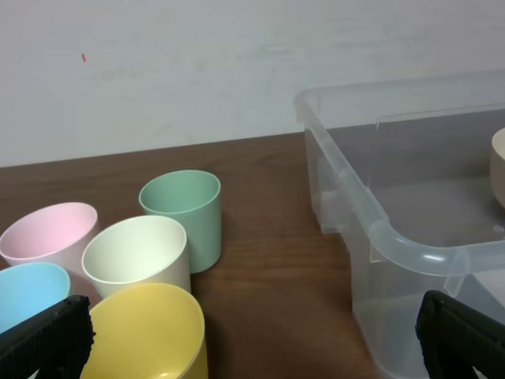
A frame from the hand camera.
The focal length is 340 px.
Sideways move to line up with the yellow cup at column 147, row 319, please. Left 66 millimetres.
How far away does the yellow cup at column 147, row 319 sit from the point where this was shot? Approx. 227 millimetres.
